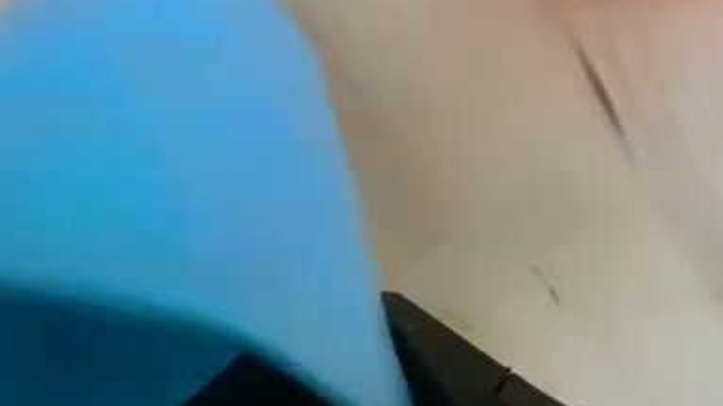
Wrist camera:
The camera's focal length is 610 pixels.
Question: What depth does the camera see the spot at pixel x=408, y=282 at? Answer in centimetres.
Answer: about 16.7 centimetres

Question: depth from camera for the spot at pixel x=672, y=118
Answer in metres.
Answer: about 0.165 metres

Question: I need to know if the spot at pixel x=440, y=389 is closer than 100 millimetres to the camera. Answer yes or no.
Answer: yes

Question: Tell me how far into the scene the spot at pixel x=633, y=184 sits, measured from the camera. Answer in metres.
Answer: about 0.166 metres

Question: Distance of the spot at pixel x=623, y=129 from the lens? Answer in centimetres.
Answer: about 16.5 centimetres

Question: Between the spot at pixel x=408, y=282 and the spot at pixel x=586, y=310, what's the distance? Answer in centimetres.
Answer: about 4.8 centimetres

